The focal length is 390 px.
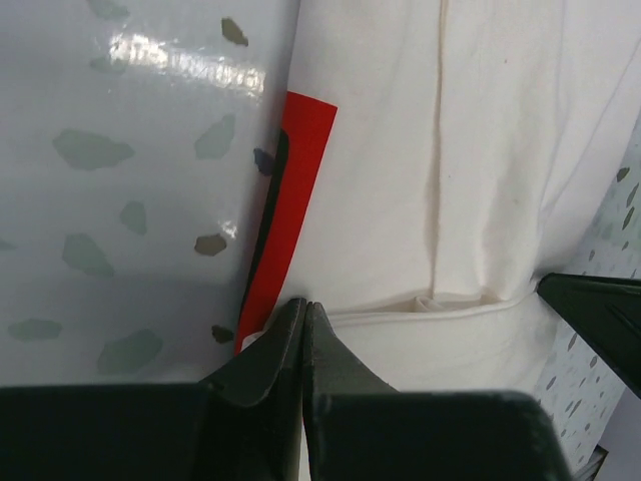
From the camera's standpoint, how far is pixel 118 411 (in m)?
0.032

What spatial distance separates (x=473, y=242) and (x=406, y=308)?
49 millimetres

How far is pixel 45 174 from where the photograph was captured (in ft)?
0.310

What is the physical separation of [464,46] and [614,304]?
172mm

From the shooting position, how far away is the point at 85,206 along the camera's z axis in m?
0.102

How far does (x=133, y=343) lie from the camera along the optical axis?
4.84 inches

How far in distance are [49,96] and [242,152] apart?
1.95 inches

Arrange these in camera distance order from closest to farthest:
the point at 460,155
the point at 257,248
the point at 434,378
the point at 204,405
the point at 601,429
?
the point at 204,405
the point at 257,248
the point at 460,155
the point at 434,378
the point at 601,429

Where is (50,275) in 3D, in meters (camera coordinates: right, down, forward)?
(-0.074, 0.008, 0.103)

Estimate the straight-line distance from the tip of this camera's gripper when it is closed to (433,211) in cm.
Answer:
7.4

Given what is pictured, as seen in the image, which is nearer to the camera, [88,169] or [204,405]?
[204,405]

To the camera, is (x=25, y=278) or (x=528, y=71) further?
(x=528, y=71)

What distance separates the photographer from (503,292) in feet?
0.734

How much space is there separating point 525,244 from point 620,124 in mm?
120

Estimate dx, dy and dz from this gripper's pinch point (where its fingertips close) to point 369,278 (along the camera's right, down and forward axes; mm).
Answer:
(26, -10, 19)

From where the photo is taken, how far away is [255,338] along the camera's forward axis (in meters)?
0.143

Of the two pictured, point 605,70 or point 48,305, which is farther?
point 605,70

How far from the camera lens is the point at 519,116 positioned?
0.616 ft

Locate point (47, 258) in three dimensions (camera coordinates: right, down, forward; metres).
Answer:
(-0.073, 0.004, 0.101)

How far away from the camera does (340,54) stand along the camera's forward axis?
0.412ft

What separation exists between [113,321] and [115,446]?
99 mm

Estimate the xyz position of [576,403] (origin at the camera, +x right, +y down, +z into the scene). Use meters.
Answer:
(0.286, 0.183, 0.443)

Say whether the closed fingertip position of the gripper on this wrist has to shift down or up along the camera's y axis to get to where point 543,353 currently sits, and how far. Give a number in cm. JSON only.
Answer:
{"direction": "down", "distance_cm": 6.1}

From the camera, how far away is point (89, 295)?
0.362 feet

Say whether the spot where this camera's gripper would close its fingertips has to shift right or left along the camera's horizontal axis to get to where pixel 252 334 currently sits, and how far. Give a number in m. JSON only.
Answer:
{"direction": "left", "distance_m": 0.019}

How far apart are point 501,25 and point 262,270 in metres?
0.140

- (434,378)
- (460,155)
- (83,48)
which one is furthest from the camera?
(434,378)
